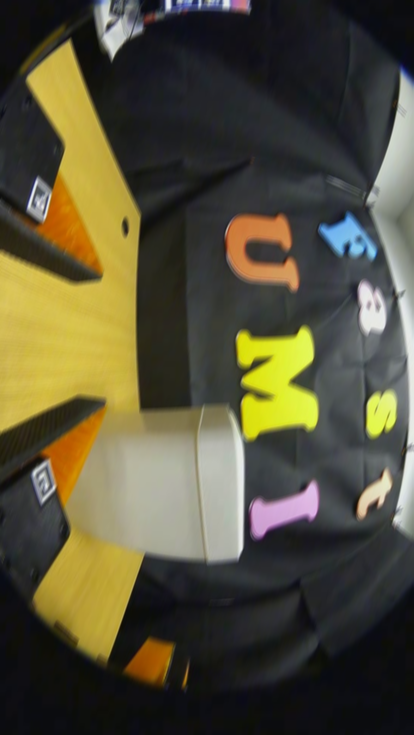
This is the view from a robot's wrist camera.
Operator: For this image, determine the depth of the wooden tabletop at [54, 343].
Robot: The camera is 27.1 cm from the wooden tabletop at [54, 343].
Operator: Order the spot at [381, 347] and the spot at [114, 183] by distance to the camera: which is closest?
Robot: The spot at [114, 183], I think.
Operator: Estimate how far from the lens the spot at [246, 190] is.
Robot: Approximately 67.7 cm.
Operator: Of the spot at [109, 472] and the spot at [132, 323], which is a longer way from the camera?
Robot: The spot at [132, 323], it's more distant.
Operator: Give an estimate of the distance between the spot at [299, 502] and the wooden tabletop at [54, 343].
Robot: Just about 87.2 cm.
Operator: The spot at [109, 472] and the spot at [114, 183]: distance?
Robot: roughly 58.5 cm
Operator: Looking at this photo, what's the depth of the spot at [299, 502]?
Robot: It's roughly 67.7 cm from the lens.
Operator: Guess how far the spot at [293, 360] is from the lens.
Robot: That's 72.0 cm.
